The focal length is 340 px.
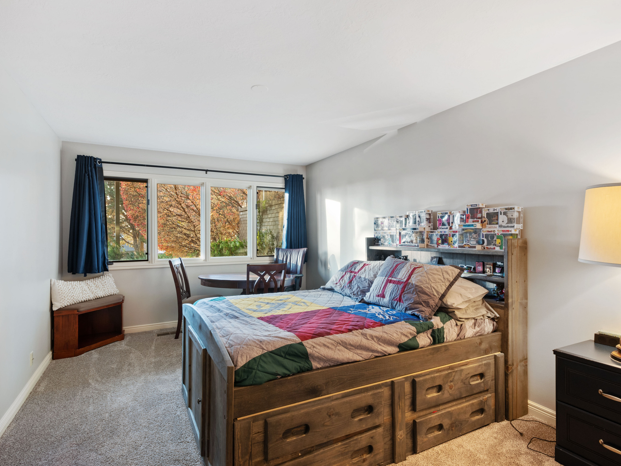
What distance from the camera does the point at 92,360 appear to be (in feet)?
11.1

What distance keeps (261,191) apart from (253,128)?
179 centimetres

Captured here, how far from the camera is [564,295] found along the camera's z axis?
7.60ft

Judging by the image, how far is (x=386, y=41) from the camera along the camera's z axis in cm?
198

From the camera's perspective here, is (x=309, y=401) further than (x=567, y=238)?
No

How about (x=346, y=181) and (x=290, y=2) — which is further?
(x=346, y=181)

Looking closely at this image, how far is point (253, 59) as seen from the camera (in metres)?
2.16

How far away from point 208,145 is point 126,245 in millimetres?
1692

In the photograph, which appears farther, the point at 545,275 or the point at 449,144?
the point at 449,144

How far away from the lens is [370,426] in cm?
191

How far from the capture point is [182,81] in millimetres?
2456

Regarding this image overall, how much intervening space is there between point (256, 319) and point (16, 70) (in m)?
2.32

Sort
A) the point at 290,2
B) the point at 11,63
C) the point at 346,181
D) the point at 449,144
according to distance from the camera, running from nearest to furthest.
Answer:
the point at 290,2, the point at 11,63, the point at 449,144, the point at 346,181

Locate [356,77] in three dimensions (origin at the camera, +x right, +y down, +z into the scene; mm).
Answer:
(316, -1088, 2418)

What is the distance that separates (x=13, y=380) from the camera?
236 centimetres

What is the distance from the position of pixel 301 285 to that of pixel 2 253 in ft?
12.8

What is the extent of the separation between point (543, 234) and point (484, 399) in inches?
46.8

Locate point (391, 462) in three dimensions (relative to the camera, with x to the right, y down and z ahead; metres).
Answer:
(0.46, 1.31, 1.99)

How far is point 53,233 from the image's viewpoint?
3571 mm

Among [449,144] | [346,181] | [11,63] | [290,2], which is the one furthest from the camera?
[346,181]

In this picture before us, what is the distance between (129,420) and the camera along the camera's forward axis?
7.62ft

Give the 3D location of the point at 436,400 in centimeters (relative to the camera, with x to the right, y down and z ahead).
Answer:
(77, 104, 216)

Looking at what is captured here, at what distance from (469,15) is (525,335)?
83.4 inches
